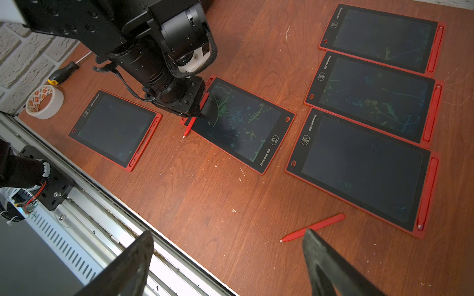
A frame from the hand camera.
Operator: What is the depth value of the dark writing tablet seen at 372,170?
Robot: approx. 11.8 inches
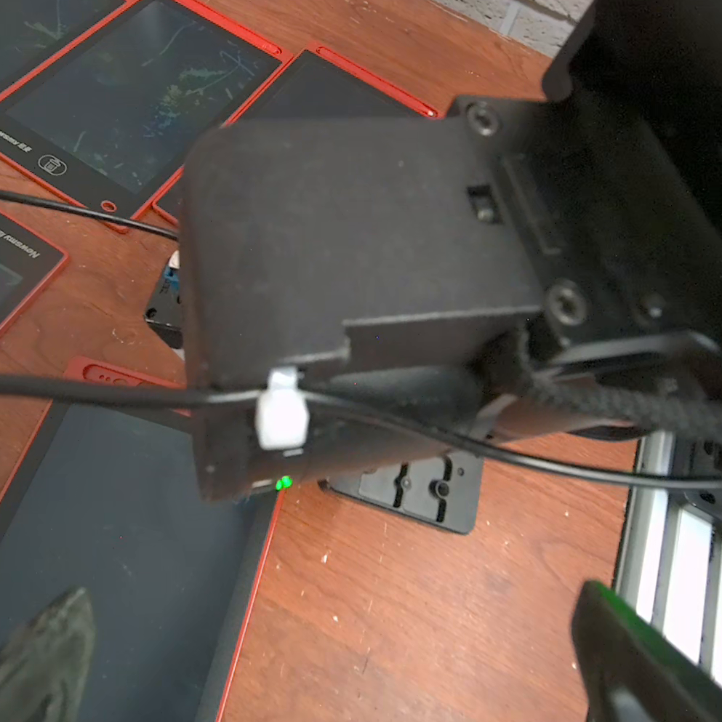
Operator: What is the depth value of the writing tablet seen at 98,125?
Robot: approx. 14.2 inches
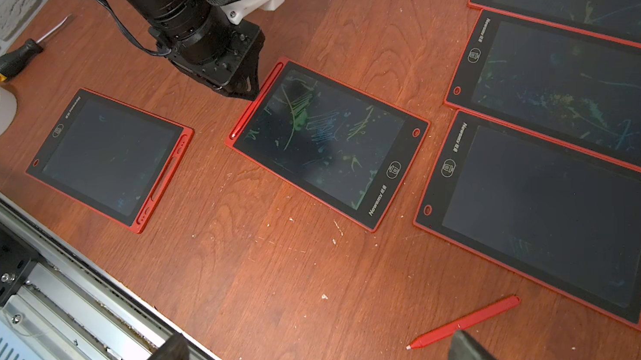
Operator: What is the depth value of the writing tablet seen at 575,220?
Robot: approx. 11.7 inches
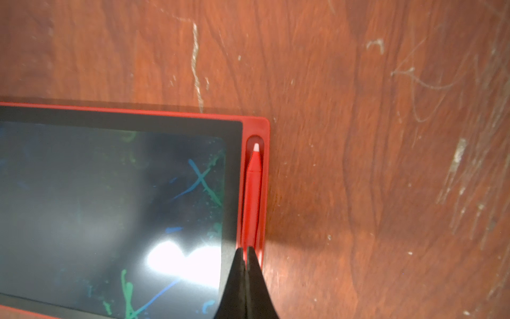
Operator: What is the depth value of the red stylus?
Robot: approx. 4.0 inches
